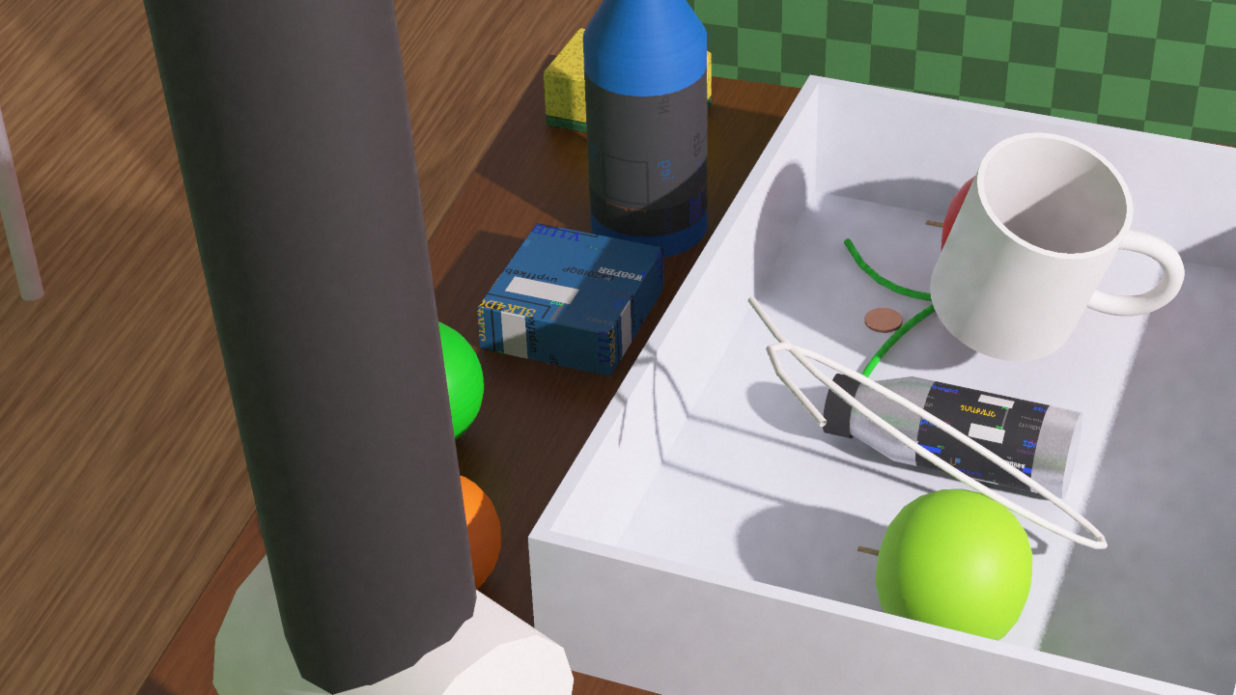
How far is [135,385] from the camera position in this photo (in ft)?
8.535

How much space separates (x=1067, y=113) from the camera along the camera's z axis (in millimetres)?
1594

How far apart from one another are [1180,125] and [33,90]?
2010 mm

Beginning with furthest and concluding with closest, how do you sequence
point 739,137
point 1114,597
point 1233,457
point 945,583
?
point 739,137 → point 1233,457 → point 1114,597 → point 945,583

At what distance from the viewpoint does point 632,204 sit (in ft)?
3.933

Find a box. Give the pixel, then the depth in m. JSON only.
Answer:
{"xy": [572, 299], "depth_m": 1.144}

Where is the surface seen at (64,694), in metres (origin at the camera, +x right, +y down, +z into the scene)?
(-0.556, 0.349, 2.211)

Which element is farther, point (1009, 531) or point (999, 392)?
point (999, 392)

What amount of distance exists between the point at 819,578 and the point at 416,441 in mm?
362

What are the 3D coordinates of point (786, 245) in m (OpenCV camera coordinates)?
(0.093, -0.056, 1.221)

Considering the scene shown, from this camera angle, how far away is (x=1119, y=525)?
1.034 m

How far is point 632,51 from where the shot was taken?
114.4cm

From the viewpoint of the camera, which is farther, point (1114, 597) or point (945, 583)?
point (1114, 597)

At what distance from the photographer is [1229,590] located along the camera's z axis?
999 mm

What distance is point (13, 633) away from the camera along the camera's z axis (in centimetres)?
228.1

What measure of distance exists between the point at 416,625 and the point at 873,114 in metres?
0.567

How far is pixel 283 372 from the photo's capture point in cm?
66.3

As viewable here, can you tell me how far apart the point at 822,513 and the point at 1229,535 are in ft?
0.622
